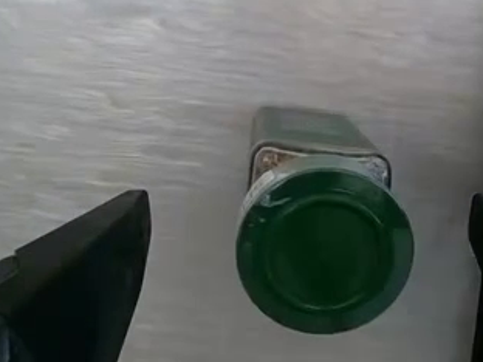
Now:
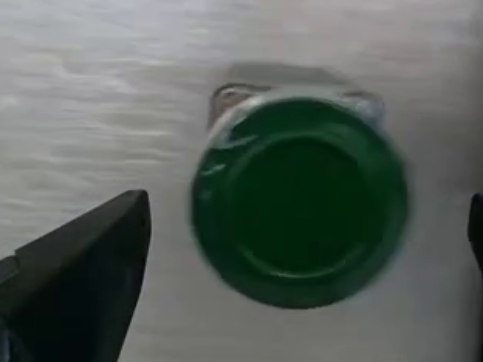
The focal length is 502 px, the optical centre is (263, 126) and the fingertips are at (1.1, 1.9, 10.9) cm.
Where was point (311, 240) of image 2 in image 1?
[333, 280]
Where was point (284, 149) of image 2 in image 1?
[312, 208]
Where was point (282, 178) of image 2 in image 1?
[310, 231]
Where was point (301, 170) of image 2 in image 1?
[326, 225]
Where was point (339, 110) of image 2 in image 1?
[358, 177]
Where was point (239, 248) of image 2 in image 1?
[274, 286]
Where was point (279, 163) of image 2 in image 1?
[308, 218]
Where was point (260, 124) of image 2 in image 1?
[294, 189]
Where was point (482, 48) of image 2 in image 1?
out of view
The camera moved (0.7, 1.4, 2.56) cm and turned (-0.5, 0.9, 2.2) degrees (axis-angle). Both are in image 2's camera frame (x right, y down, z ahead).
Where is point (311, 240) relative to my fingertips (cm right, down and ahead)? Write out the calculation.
In image 1: (333, 280)
Lens distortion: small
With the camera's turn undone = (333, 280) rotated by (0.5, -0.9, -2.2) degrees = (331, 272)
Disparity in y = 272 - 240 = 32 px
Pixels from centre = 272 - 126 = 146 px
Depth = (focal length * move down - pixels from centre * move ahead) / disparity = (502 * 1.4 - 146 * 2.56) / 32 = (702.8 - 373.76) / 32 = 329.04 / 32 = 10.3 cm
Right of the camera = (x - centre x) * depth / focal length = (311 - 263) * 10.3 / 502 = 1.0 cm
Down from the camera = (y - centre y) * depth / focal length = (240 - 126) * 10.3 / 502 = 2.3 cm
From the fingertips = (right, down, depth) - fingertips = (1.0, 2.3, 10.3) - (1.1, 1.9, 10.9) = (-0.1, 0.4, -0.6) cm
Would closing now pinch that exact spot? yes
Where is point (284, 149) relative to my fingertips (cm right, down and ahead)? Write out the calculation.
In image 1: (312, 208)
Lens distortion: small
With the camera's turn undone = (312, 208) rotated by (0.5, -0.9, -2.2) degrees = (307, 202)
Disparity in y = 202 - 149 = 53 px
Pixels from centre = 202 - 126 = 76 px
Depth = (focal length * move down - pixels from centre * move ahead) / disparity = (502 * 1.4 - 76 * 2.56) / 53 = (702.8 - 194.56) / 53 = 508.24 / 53 = 9.6 cm
Right of the camera = (x - centre x) * depth / focal length = (284 - 263) * 9.6 / 502 = 0.4 cm
Down from the camera = (y - centre y) * depth / focal length = (149 - 126) * 9.6 / 502 = 0.4 cm
From the fingertips = (right, down, depth) - fingertips = (0.4, 0.4, 9.6) - (1.1, 1.9, 10.9) = (-0.7, -1.5, -1.3) cm
Would closing now pinch that exact spot? maybe
